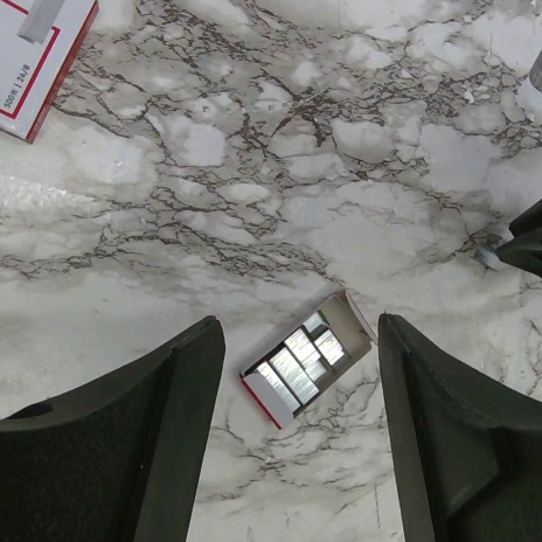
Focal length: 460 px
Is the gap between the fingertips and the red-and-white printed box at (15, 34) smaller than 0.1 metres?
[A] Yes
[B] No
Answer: [B]
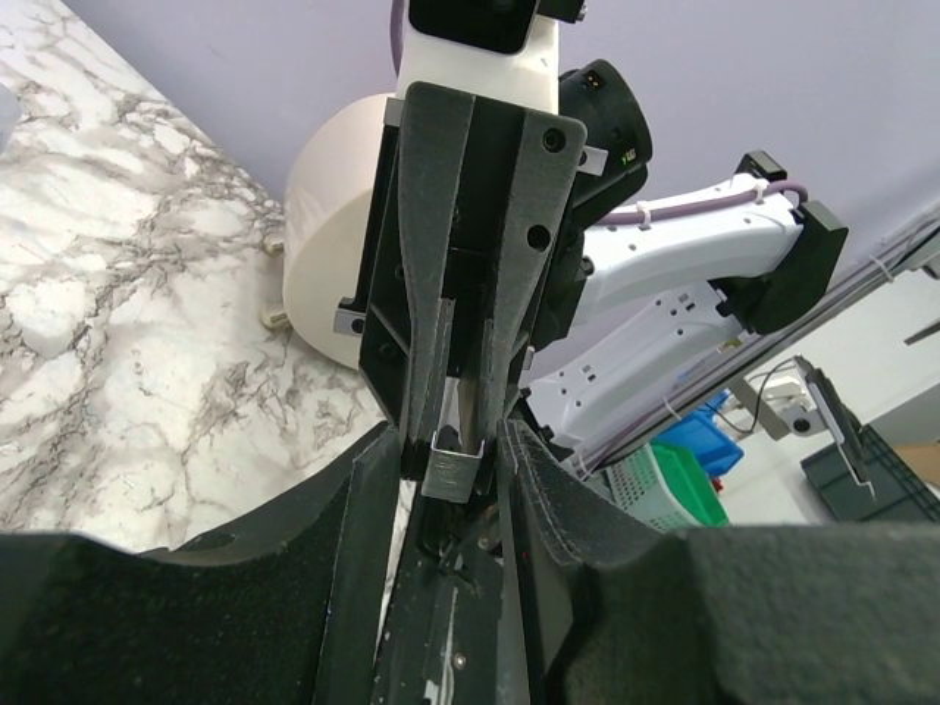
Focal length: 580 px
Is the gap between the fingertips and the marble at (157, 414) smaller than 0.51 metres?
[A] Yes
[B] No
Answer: [A]
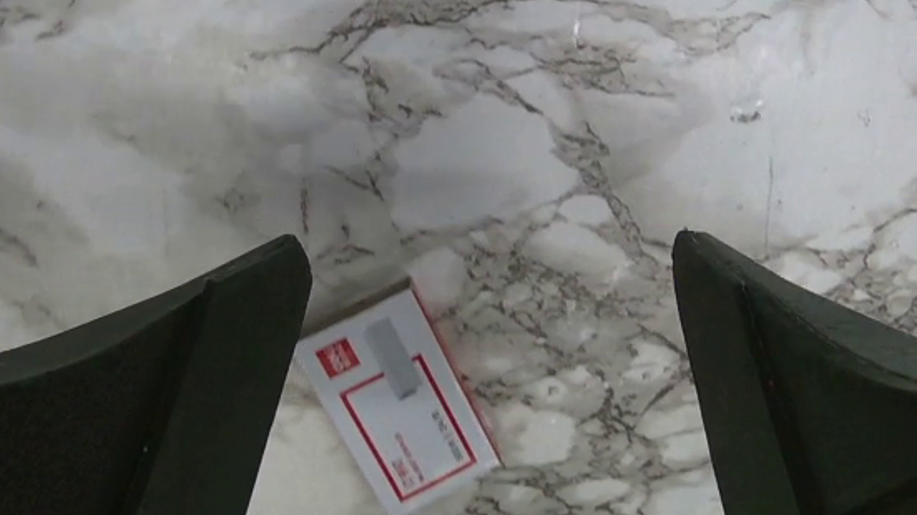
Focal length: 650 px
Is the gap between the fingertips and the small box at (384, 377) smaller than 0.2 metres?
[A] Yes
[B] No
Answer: [A]
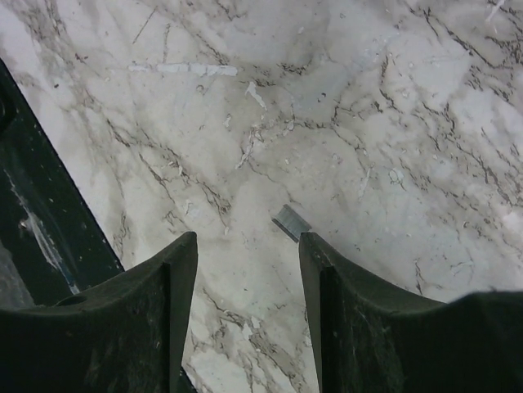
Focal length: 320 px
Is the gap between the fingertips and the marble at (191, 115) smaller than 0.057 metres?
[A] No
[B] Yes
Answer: [A]
